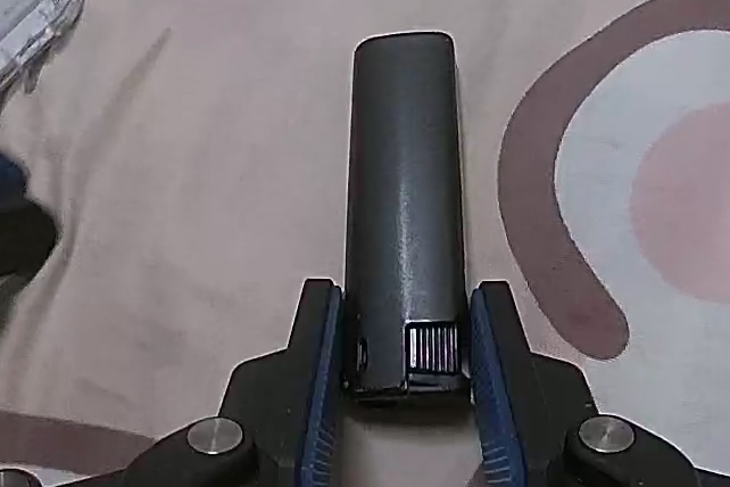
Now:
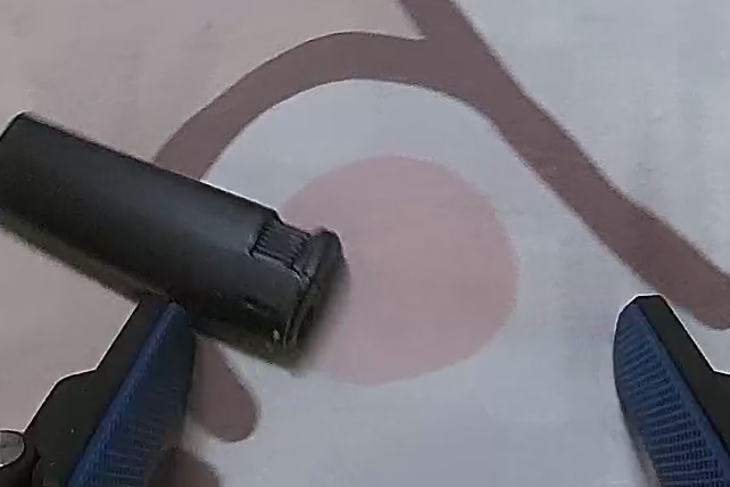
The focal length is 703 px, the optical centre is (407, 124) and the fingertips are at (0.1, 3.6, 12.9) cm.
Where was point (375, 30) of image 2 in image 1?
out of view
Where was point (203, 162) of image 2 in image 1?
[578, 94]
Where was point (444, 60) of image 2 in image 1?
out of view
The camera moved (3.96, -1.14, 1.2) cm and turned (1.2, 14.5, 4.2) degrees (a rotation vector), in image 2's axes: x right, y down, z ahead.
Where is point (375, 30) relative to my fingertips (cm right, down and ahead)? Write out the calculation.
In image 1: out of view, so can't triangulate
Depth: about 14.8 cm
Right of the camera = (x - centre x) * depth / focal length = (375 - 407) * 14.8 / 703 = -0.7 cm
Down from the camera = (y - centre y) * depth / focal length = (30 - 124) * 14.8 / 703 = -2.0 cm
From the fingertips = (right, down, depth) - fingertips = (-0.7, -2.0, 14.8) - (0.1, 3.6, 12.9) = (-0.8, -5.6, 1.9) cm
Would the fingertips close on that exact spot? no
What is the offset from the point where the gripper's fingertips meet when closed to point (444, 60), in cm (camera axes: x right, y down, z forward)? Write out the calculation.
In image 1: out of view, so can't triangulate
Depth: about 14.3 cm
Right of the camera = (x - centre x) * depth / focal length = (444 - 407) * 14.3 / 703 = 0.8 cm
Down from the camera = (y - centre y) * depth / focal length = (60 - 124) * 14.3 / 703 = -1.3 cm
From the fingertips = (right, down, depth) - fingertips = (0.8, -1.3, 14.3) - (0.1, 3.6, 12.9) = (0.7, -4.9, 1.4) cm
Would the fingertips close on that exact spot? no
